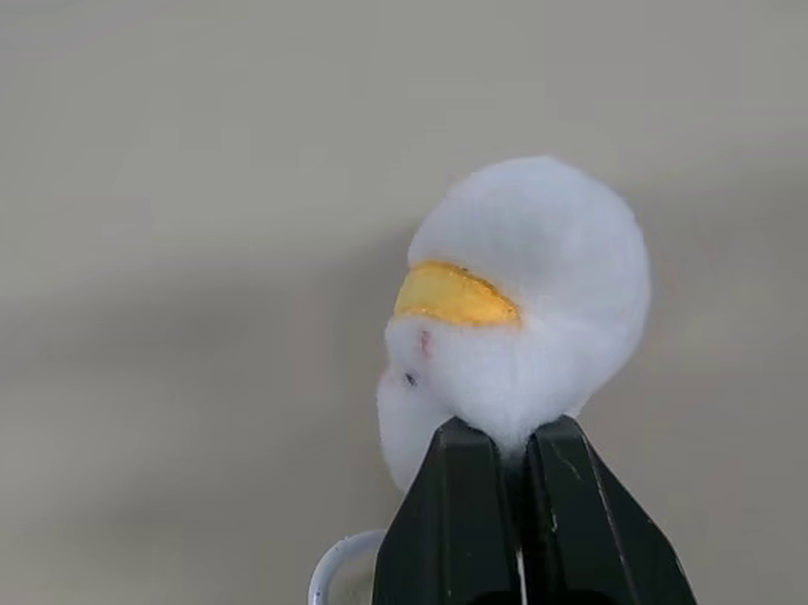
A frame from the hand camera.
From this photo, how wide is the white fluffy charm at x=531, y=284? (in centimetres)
~4.3 cm

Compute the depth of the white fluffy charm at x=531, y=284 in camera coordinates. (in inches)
~3.4 in

